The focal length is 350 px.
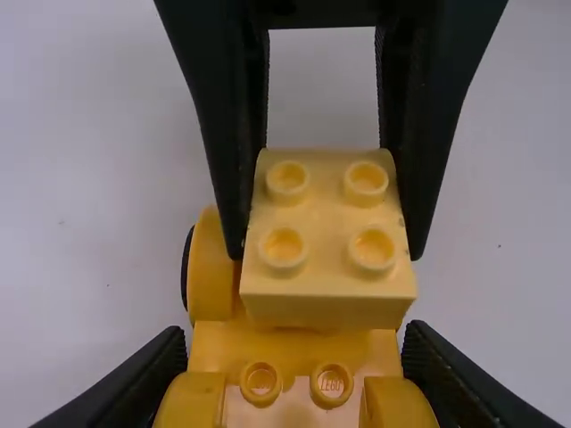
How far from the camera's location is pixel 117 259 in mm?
122

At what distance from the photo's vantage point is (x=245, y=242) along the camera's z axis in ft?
0.239

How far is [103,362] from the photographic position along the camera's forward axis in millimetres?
102

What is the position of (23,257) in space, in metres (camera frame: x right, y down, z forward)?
(-0.094, 0.014, 0.121)

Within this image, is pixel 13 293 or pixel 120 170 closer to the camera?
pixel 13 293

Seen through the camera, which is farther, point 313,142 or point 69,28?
point 69,28

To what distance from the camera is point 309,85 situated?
0.609 feet

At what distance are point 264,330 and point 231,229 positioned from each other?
2.9cm

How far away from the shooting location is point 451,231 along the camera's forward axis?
13.3 centimetres

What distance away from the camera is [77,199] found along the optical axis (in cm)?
13.6

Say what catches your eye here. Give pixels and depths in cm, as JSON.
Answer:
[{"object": "yellow block", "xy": [327, 227], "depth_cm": 7.4}]

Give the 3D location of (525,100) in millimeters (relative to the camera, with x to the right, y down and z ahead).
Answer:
(125, -63, 185)

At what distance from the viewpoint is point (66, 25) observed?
0.216m

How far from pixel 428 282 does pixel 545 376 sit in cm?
4.2

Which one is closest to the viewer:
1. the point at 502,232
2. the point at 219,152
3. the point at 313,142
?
the point at 219,152

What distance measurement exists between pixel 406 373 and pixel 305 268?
0.153ft

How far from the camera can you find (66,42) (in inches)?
8.04

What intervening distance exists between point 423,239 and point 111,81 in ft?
0.595
